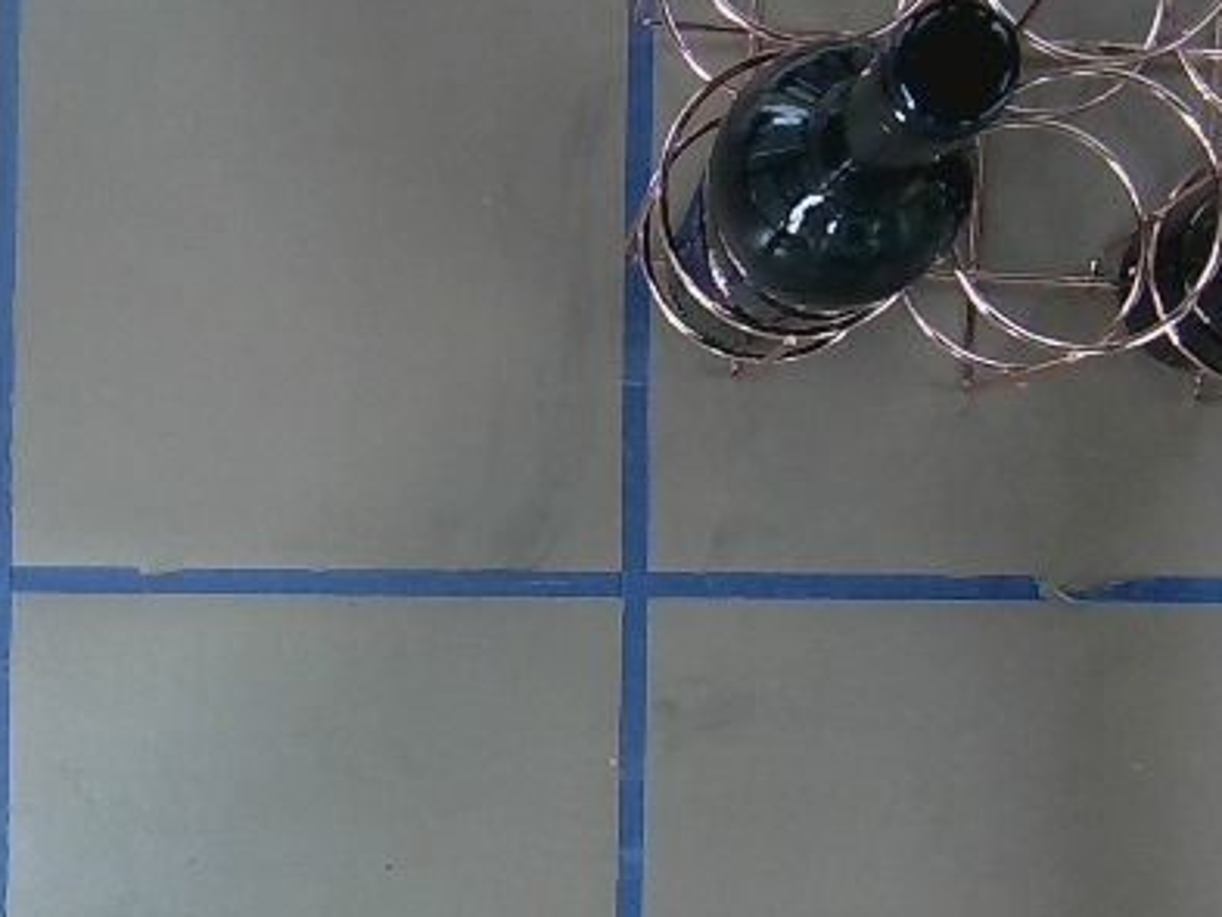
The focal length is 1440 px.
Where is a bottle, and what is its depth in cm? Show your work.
Location: (831, 200)
Endpoints: (731, 107), (967, 203)
Apparent span = √((967 − 731)² + (203 − 107)²) = 255 px
Physical span ≈ 6.8 cm
Distance = focal length × physical span / apparent span = 1440 × 6.8 / 255 = 38.4 cm
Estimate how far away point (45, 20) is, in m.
0.548
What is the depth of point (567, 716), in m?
0.550
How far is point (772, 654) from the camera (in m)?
0.548
